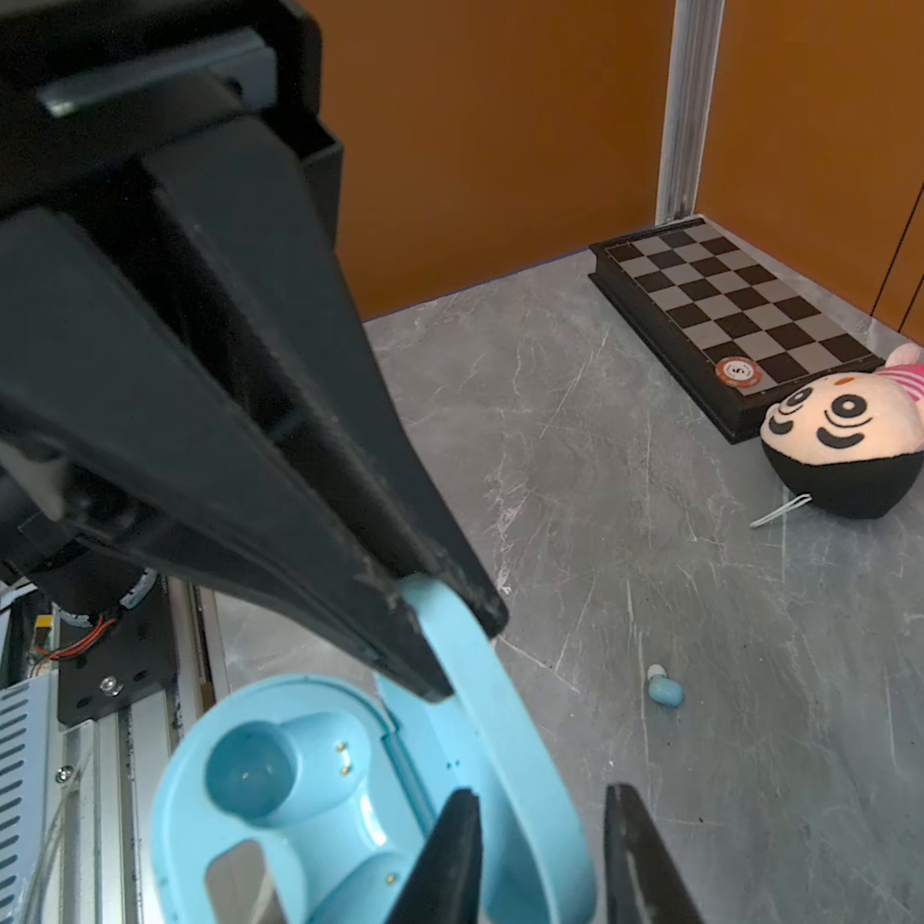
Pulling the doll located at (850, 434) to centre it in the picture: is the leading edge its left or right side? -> left
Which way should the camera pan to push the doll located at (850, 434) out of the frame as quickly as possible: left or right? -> left
